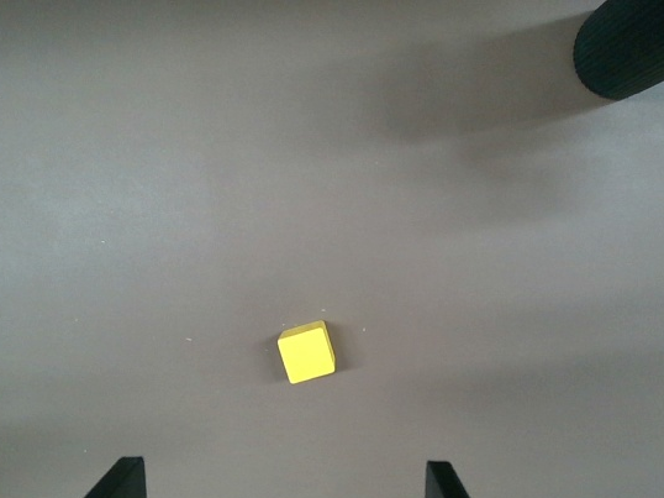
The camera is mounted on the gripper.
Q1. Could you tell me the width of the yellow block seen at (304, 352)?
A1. About 5.3 cm.

